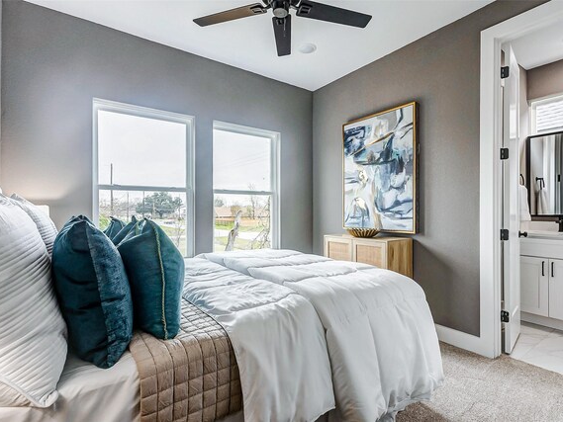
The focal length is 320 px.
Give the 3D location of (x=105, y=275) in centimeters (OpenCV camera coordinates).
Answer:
(-56, 20, 105)

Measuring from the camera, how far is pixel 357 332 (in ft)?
4.69

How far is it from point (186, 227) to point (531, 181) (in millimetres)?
3833

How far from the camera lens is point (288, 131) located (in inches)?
163

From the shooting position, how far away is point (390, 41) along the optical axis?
119 inches

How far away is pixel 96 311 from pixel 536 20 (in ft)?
10.3

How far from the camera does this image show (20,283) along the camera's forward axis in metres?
0.90

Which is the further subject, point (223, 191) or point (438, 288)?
point (223, 191)

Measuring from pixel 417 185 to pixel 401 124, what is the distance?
2.10 ft

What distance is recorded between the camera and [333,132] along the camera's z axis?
4033 mm

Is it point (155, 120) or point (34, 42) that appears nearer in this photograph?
point (34, 42)

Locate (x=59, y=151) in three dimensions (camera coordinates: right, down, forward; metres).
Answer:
(-1.82, -0.49, 2.72)

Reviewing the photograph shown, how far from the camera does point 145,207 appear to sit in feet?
10.5

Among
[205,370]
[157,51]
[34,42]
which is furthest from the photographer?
[157,51]

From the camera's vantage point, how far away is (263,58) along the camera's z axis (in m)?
3.45

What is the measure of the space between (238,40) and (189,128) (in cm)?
101

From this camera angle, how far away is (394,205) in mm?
3202

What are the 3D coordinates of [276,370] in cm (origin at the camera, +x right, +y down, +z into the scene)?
(-2, 59, 120)

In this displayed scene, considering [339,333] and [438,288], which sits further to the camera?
[438,288]

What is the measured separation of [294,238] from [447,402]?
102 inches

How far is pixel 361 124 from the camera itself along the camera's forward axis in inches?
141

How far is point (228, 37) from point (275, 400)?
3.02 meters

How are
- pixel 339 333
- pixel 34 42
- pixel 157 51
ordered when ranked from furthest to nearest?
pixel 157 51 > pixel 34 42 > pixel 339 333
